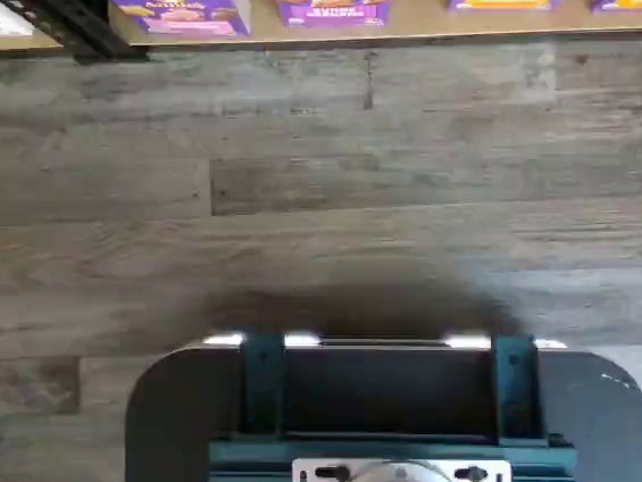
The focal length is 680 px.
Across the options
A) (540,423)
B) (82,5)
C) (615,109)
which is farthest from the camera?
(615,109)

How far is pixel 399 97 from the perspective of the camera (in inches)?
39.06

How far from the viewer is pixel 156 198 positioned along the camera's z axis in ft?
3.305

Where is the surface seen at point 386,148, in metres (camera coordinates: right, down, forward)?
(0.096, -0.134, 0.991)

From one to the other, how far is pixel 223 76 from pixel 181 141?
0.112 meters

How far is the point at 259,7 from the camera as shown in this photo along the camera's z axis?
3.055 feet

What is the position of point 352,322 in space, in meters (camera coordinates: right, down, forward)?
(0.046, 0.118, 0.987)

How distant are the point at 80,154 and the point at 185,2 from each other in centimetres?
33.1

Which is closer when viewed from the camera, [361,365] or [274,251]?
[361,365]

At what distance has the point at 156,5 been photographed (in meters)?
0.798

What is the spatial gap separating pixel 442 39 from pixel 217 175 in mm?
379

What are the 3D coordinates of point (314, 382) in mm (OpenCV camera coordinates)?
(-7, 136, 658)

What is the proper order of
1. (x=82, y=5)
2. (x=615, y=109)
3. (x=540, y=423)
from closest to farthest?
1. (x=540, y=423)
2. (x=82, y=5)
3. (x=615, y=109)

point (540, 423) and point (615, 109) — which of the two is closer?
point (540, 423)

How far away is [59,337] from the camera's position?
1.010 meters

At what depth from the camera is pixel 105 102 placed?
1.014 m

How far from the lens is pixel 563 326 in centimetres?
97.2

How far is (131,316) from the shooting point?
100.6 cm

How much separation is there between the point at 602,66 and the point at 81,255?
801 millimetres

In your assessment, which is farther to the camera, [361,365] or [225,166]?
[225,166]

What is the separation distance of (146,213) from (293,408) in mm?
466

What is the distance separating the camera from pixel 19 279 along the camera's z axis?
101.5 centimetres

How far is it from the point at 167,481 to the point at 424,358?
0.889ft
